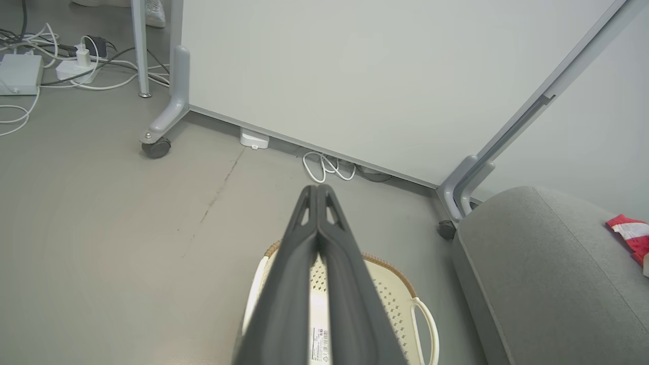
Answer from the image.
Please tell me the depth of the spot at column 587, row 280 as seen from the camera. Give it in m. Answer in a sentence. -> The picture puts the spot at column 587, row 280 at a depth of 0.400 m.
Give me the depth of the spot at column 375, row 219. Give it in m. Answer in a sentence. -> From the lens, the spot at column 375, row 219 is about 0.805 m away.
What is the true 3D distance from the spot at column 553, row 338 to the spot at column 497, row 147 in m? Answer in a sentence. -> The 3D distance between the spot at column 553, row 338 and the spot at column 497, row 147 comes to 0.600 m.
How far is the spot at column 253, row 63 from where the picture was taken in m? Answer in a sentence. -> Seen from the camera, the spot at column 253, row 63 lies at a depth of 0.687 m.
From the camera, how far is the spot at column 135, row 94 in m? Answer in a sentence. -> The distance from the camera to the spot at column 135, row 94 is 0.845 m.
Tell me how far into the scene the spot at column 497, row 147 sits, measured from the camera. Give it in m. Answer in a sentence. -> The depth at the spot at column 497, row 147 is 0.831 m.
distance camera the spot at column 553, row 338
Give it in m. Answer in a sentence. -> The camera's distance to the spot at column 553, row 338 comes out to 0.402 m.
